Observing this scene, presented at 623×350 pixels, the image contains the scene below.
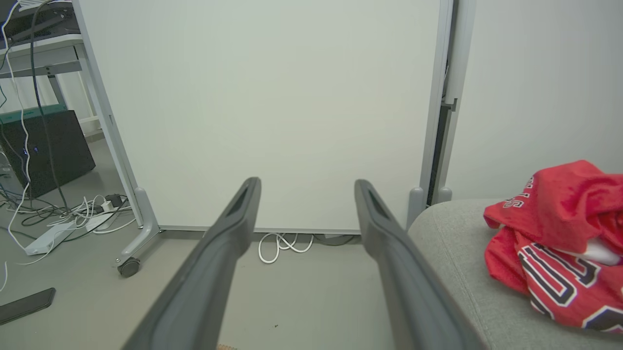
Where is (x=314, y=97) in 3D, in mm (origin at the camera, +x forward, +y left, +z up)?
(657, -15, 212)

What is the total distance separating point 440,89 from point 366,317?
0.626m

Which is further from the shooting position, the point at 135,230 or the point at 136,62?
the point at 135,230

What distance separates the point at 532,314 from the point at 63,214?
5.859 ft

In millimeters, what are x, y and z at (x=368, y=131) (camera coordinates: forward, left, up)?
(678, -168, 122)

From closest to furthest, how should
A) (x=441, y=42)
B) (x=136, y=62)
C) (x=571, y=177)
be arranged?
(x=571, y=177) → (x=441, y=42) → (x=136, y=62)

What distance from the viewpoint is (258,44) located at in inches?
24.34

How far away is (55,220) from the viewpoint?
1150mm

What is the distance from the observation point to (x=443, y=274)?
1.081 feet

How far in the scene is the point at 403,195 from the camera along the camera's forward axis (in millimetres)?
749

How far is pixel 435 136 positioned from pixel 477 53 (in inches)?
8.76

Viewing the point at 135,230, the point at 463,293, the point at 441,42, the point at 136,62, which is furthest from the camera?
the point at 135,230

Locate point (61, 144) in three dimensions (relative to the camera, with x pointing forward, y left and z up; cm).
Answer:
(158.1, 172.4, 21.1)

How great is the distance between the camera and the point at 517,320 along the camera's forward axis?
0.753 ft

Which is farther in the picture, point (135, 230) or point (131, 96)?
point (135, 230)

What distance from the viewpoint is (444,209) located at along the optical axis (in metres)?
0.448

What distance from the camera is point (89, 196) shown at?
1428 millimetres

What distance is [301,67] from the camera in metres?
0.628

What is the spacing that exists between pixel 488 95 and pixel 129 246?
1200 millimetres

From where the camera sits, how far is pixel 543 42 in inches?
20.73

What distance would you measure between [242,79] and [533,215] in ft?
2.202

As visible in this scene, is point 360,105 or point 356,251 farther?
point 356,251

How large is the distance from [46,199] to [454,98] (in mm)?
2152
